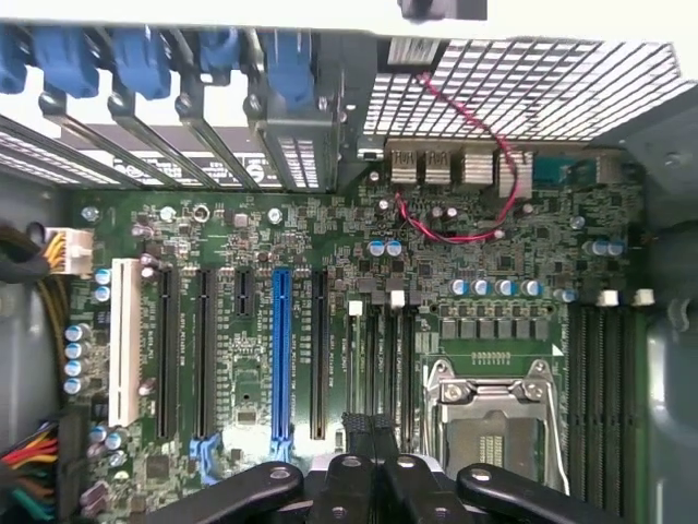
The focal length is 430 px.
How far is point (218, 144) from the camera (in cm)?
15.7
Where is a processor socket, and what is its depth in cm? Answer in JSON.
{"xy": [491, 420], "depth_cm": 23.8}
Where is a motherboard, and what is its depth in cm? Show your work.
Location: (327, 273)
Opposite edges: (71, 345), (639, 335)
Size in the image = sqrt((639 - 71)^2 + (345 - 335)^2) = 568 px
Actual size ≈ 31.3 cm
Distance from the camera = focal length * actual size / size in the image = 430 * 31.3 / 568 = 23.7 cm
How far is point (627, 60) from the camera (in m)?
0.130
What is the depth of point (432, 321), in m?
0.241
